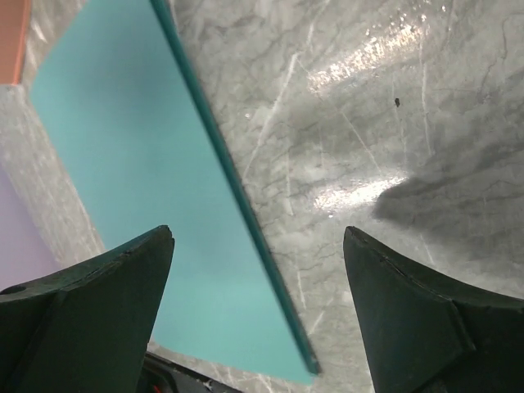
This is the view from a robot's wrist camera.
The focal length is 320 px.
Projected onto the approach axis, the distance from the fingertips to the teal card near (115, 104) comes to 14.8cm.
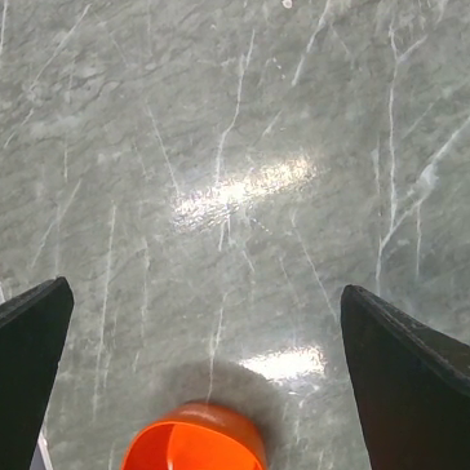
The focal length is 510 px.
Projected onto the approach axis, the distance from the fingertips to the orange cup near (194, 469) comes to 4.0cm.
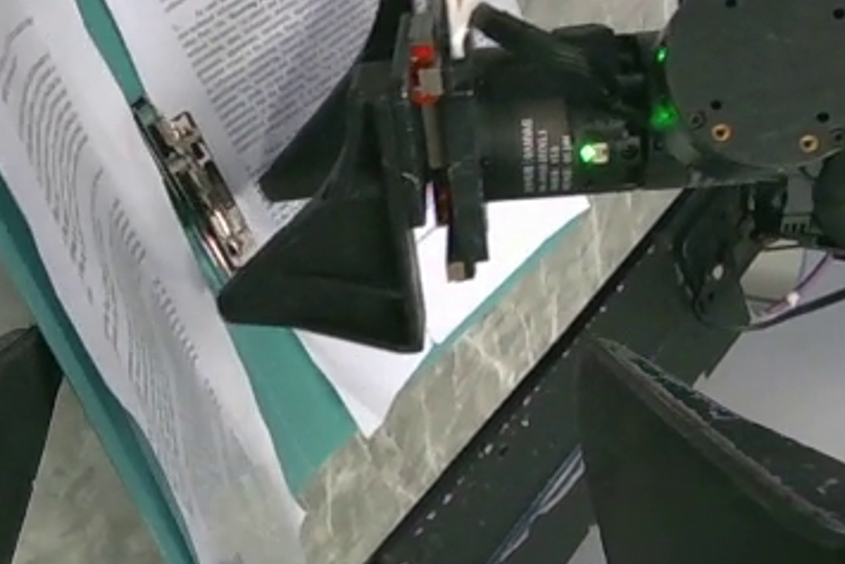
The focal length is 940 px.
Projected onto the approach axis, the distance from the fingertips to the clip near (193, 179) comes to 19.3cm.
